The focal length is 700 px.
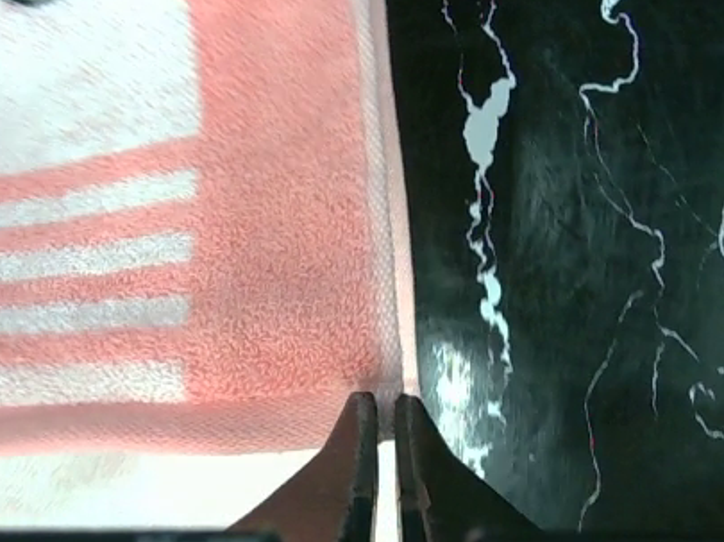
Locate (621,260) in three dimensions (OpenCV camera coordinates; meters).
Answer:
(0.086, -0.003, 0.228)

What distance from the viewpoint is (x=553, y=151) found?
22.1 centimetres

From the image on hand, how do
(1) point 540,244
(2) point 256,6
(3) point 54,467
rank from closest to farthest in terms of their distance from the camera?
(2) point 256,6 < (1) point 540,244 < (3) point 54,467

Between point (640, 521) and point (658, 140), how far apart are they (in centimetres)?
13.9

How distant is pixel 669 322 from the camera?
23.1 cm

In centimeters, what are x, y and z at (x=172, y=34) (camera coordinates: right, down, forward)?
(-5.6, -7.0, 21.6)

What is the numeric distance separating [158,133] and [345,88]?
2.36 inches

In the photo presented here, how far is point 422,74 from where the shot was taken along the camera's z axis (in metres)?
0.219

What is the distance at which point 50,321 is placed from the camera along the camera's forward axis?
0.733 feet

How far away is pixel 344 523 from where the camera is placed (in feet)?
0.272

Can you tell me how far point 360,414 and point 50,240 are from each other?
0.141 meters

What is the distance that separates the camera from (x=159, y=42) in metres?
0.217

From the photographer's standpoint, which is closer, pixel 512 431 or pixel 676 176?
pixel 676 176

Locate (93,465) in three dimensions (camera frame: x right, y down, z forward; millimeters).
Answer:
(-101, 74, 263)

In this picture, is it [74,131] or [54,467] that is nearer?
[74,131]

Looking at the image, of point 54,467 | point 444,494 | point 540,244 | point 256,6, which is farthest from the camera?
point 54,467

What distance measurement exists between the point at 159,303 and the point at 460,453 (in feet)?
0.388

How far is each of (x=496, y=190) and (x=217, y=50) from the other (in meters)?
0.095

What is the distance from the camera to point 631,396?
239 mm

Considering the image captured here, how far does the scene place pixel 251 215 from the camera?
20.9 cm

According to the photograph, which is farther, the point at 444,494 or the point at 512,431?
the point at 512,431

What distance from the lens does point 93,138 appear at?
0.223 m

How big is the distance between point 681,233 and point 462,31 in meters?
0.095
